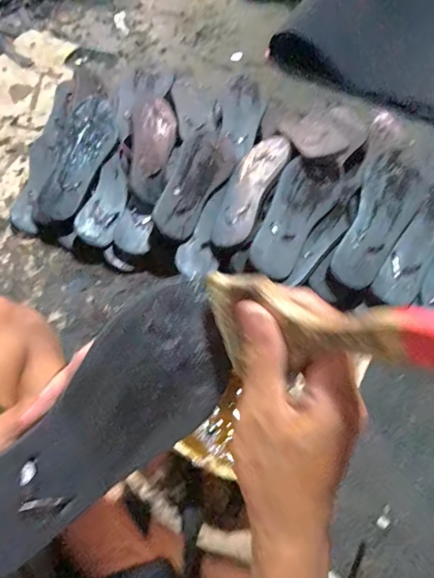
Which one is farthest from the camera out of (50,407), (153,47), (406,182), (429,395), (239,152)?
(153,47)

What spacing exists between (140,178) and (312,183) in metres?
0.284

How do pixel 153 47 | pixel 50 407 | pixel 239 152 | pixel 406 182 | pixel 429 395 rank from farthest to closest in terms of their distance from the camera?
pixel 153 47, pixel 239 152, pixel 406 182, pixel 429 395, pixel 50 407

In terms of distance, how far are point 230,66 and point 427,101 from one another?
0.487 metres

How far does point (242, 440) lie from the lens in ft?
0.762

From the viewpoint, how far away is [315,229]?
66.0 centimetres

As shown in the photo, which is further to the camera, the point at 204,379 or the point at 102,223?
the point at 102,223

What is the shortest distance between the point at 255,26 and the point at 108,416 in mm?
1180

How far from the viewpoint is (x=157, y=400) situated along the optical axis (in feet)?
0.972

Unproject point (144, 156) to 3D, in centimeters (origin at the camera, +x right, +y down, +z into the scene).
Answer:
(-12.2, -22.2, 68.7)

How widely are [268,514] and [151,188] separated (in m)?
0.567

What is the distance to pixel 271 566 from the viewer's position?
0.220 m

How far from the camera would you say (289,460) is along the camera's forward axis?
0.224 m

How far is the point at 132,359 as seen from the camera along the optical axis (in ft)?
0.947

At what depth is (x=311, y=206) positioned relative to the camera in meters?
0.665

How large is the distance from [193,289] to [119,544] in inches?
11.96

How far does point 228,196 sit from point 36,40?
2.590ft

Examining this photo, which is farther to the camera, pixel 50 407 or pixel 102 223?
pixel 102 223

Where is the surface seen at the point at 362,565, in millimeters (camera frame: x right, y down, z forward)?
(176, 335, 497)

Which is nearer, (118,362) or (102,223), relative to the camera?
(118,362)

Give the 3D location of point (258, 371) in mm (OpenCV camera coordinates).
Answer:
(24, 48, 237)

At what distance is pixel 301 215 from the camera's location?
654mm

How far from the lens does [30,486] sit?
0.893ft
